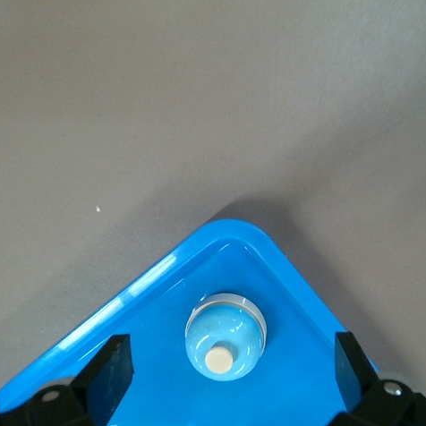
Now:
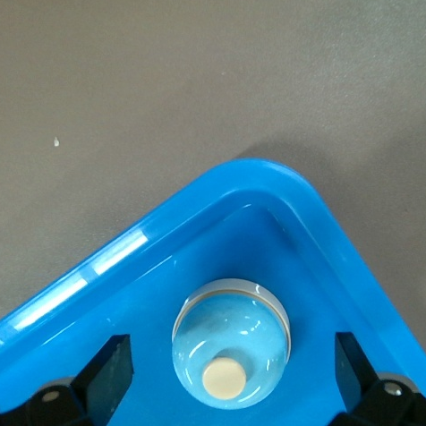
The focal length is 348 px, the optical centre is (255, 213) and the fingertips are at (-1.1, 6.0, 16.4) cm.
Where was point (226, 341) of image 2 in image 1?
[219, 336]
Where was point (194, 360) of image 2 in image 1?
[199, 349]
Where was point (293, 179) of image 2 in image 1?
[255, 231]
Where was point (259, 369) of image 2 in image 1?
[242, 353]
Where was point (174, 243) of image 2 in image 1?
[183, 272]
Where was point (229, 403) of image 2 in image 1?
[224, 376]
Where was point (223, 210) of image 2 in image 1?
[213, 249]
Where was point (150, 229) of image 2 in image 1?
[166, 265]
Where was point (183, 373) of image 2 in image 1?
[193, 358]
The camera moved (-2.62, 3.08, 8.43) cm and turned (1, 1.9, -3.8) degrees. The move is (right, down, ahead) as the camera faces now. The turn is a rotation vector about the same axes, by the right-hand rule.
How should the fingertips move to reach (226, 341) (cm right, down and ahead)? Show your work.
In image 1: (219, 336)
Lens distortion: small
Without the rotation = (219, 336) rotated by (-1, -1.9, 3.8) degrees = (199, 340)
Disparity in x = 199 - 226 = -27 px
Pixels from centre = 199 - 255 = -56 px
Depth = (focal length × move right - pixels from centre × move ahead) / disparity = (348 × (-2.62) - (-56) × 8.43) / (-27) = (-911.76 - (-472.08)) / (-27) = -439.68 / (-27) = 16.3 cm
Right of the camera = (x - centre x) × depth / focal length = (226 - 255) × 16.3 / 348 = -1.4 cm
Down from the camera = (y - centre y) × depth / focal length = (341 - 213) × 16.3 / 348 = 6.0 cm
From the fingertips = (right, down, depth) - fingertips = (-1.4, 6.0, 16.3) - (-1.1, 6.0, 16.4) = (-0.3, 0.0, -0.1) cm
Between the fingers? yes
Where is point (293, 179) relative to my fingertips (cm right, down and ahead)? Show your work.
In image 1: (255, 231)
Lens distortion: small
Without the rotation = (255, 231) rotated by (-1, -1.9, 3.8) degrees = (242, 237)
Disparity in y = 237 - 179 = 58 px
Pixels from centre = 237 - 213 = 24 px
Depth = (focal length × move down - pixels from centre × move ahead) / disparity = (348 × 3.08 - 24 × 8.43) / 58 = (1071.84 - 202.32) / 58 = 869.52 / 58 = 15.0 cm
Right of the camera = (x - centre x) × depth / focal length = (293 - 255) × 15.0 / 348 = 1.6 cm
Down from the camera = (y - centre y) × depth / focal length = (179 - 213) × 15.0 / 348 = -1.5 cm
From the fingertips = (right, down, depth) - fingertips = (1.6, -1.5, 15.0) - (-1.1, 6.0, 16.4) = (2.7, -7.5, -1.4) cm
Between the fingers? no
